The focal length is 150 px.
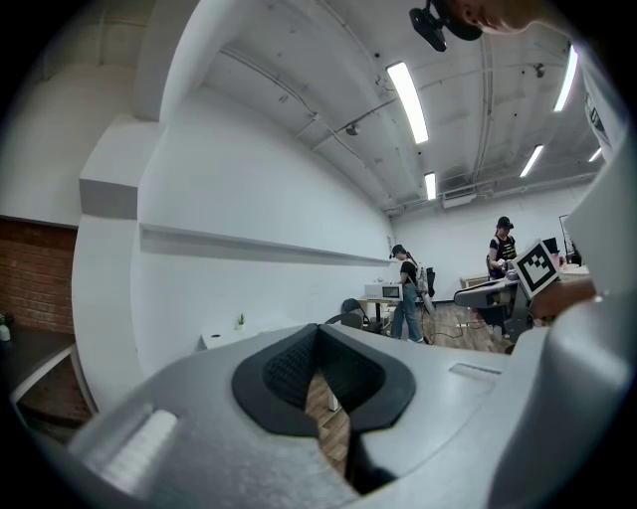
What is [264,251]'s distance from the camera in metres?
1.419

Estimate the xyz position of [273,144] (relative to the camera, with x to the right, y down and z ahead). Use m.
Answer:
(-0.525, -1.272, 1.499)

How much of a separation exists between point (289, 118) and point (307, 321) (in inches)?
101.81

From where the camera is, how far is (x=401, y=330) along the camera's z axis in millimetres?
2221

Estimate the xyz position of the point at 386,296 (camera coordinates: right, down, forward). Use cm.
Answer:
(106.0, 68.1, 215.8)

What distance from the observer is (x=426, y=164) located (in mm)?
2779

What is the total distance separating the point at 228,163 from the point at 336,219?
1584 mm

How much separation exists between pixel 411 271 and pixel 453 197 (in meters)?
3.329

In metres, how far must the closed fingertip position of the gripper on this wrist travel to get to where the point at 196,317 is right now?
1.245

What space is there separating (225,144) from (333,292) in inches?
85.64

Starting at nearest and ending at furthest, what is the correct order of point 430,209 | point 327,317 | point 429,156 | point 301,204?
1. point 301,204
2. point 327,317
3. point 429,156
4. point 430,209

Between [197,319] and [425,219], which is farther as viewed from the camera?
[425,219]

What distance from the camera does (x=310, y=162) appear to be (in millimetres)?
1988

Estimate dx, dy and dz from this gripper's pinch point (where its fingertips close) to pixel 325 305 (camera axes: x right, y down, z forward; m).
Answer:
(0.098, 0.658, 1.842)

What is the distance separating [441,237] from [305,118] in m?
4.953

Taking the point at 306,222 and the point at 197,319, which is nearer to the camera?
the point at 197,319

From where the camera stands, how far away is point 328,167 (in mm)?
2375

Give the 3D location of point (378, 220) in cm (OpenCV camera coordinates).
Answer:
(166.0, -89.9, 390.4)

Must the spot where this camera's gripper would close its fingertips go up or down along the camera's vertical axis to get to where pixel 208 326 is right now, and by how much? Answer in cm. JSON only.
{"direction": "down", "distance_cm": 50.4}

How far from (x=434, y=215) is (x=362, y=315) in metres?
4.307

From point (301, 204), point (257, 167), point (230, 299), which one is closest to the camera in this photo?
point (230, 299)

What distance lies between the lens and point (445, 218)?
3979 millimetres

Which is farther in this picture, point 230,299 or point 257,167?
point 257,167

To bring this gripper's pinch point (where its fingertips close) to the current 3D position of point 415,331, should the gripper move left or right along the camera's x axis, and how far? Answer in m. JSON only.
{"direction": "right", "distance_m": 1.511}

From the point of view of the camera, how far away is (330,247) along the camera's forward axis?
6.508 ft

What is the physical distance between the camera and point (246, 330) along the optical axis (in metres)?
1.046

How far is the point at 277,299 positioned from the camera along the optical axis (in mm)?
1427
